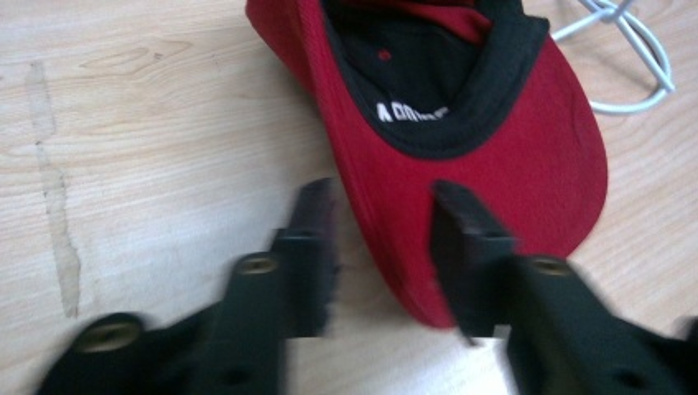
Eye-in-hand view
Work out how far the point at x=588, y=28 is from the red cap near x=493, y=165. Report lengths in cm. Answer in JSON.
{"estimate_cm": 18.5}
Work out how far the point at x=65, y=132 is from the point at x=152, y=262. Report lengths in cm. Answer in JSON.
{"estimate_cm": 8.6}
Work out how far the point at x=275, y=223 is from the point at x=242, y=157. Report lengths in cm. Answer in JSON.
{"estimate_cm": 4.1}
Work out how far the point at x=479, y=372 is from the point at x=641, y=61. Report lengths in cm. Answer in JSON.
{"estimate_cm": 27.7}
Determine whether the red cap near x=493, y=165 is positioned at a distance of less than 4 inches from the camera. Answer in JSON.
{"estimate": false}
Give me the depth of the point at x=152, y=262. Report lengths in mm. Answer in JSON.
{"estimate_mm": 157}
